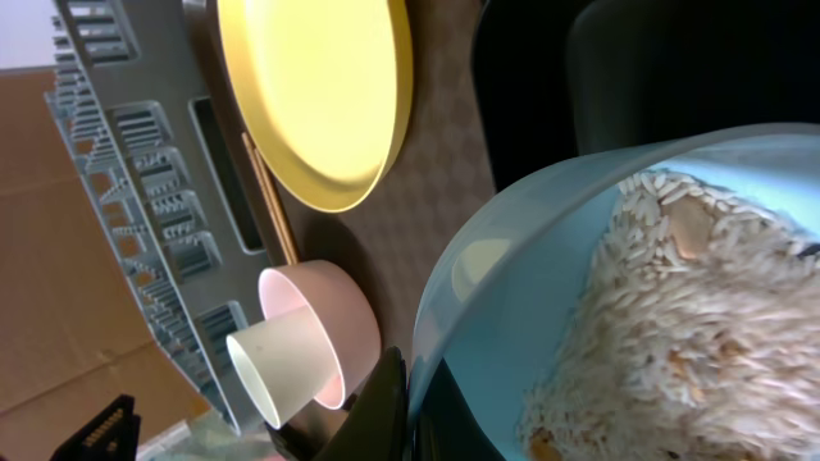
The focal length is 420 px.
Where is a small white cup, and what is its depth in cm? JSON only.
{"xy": [279, 351], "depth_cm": 29.2}
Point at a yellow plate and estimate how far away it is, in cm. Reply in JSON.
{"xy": [317, 51], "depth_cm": 24.8}
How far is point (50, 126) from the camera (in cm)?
82.2
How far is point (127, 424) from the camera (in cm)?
44.6
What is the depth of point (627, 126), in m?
0.14
